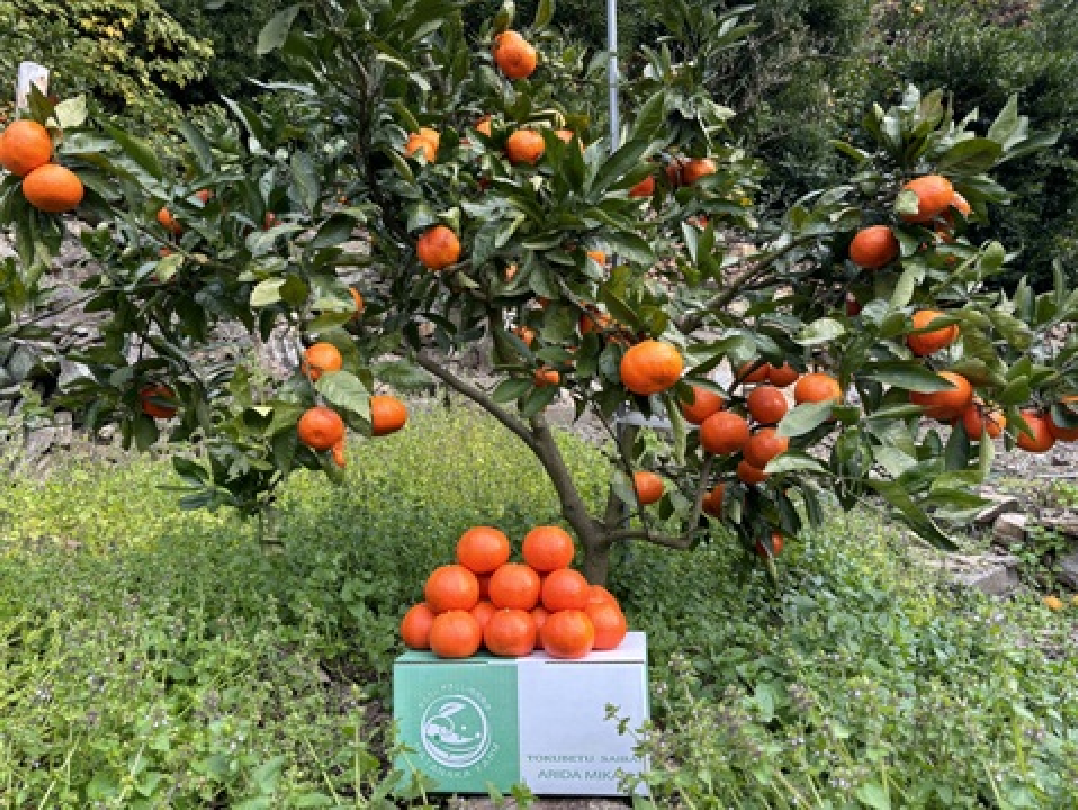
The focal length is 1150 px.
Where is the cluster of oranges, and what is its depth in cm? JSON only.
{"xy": [514, 601], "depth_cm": 154.0}
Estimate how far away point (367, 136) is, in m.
1.530
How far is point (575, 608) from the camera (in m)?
1.529
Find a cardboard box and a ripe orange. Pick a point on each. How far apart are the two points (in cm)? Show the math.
Cardboard box: at (523, 721), depth ≈ 148.7 cm
Ripe orange: at (651, 367), depth ≈ 136.8 cm
Gap across the image ≈ 47.9 cm
Depth gap = 148.7 − 136.8 = 11.9 cm
Total distance = √(gap across the image² + depth gap²) = √(47.9² + 11.9²) = 49.4 cm
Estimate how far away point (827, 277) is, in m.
1.672
